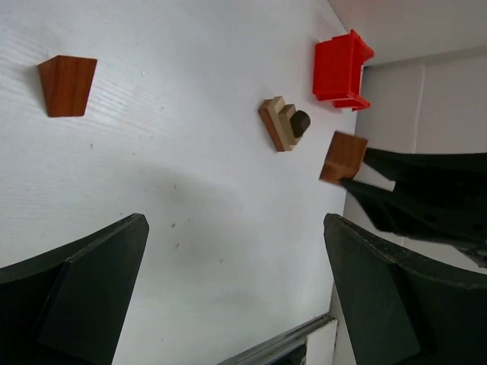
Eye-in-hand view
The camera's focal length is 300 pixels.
how far ahead of the gripper tips is the reddish-brown trapezoid block at (67, 85) along its axis
In inches, please. Format: JSON -> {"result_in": 5}
Give the lateral move that would center the gripper on the tan stepped block at (278, 125). In inches, please. Format: JSON Count left as positive. -> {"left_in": -2}
